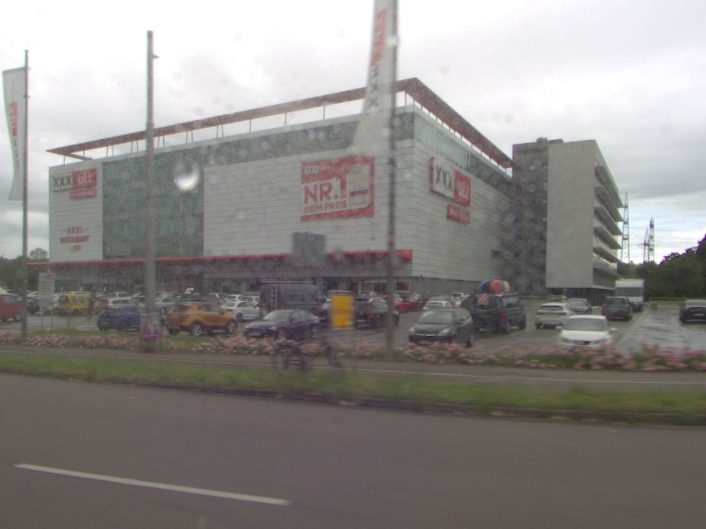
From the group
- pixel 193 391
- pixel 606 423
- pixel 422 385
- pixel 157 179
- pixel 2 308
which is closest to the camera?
pixel 606 423

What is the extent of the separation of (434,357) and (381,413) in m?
5.57

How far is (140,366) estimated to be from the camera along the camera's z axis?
1349 centimetres

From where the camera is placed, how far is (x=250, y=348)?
1744 cm

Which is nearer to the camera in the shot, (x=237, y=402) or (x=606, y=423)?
(x=606, y=423)

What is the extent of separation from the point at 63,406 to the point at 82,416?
1.05m

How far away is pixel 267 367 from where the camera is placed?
1402cm

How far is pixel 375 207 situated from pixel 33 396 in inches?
2824

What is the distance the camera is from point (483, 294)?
31.5m

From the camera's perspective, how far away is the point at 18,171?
2346 cm

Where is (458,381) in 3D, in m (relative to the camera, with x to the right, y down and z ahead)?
(2.00, 2.19, 11.58)

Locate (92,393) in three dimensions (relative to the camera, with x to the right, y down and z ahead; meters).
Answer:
(-4.98, 2.36, 10.75)

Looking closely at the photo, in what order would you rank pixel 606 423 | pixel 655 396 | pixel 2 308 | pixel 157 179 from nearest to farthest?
pixel 606 423, pixel 655 396, pixel 157 179, pixel 2 308

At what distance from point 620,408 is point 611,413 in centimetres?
19

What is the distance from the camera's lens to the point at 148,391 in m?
11.2

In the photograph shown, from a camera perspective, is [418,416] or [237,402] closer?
[418,416]

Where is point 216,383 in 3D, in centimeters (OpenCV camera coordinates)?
(-270, 224, 1132)

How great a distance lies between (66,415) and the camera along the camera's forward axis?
840cm

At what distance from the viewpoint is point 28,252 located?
884 inches

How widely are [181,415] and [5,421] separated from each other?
8.06 ft

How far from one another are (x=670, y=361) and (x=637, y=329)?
2481cm

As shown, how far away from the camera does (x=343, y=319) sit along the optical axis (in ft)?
37.1

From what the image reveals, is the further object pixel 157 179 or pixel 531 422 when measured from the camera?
pixel 157 179
